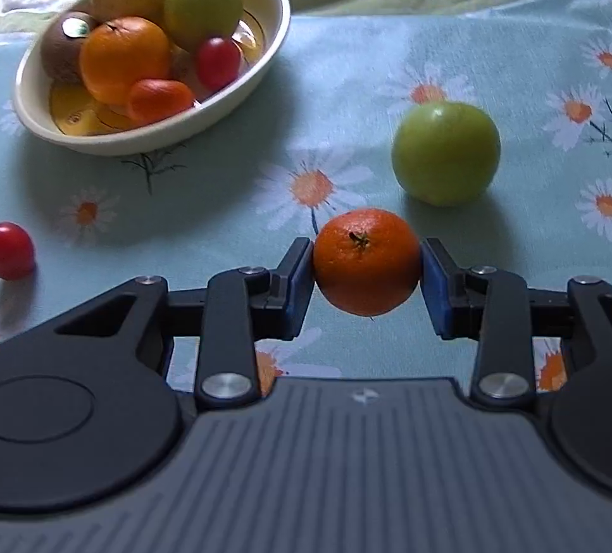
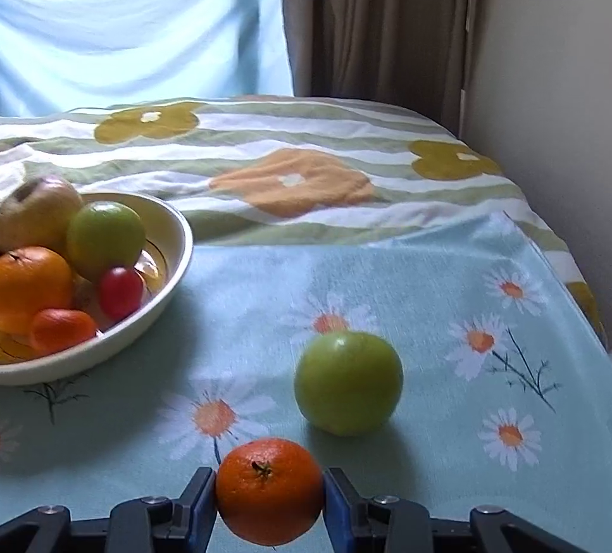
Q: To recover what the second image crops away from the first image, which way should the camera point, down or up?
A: down
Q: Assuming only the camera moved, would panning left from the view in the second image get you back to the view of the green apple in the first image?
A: yes
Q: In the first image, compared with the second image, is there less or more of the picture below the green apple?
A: more
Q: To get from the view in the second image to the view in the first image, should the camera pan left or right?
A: left
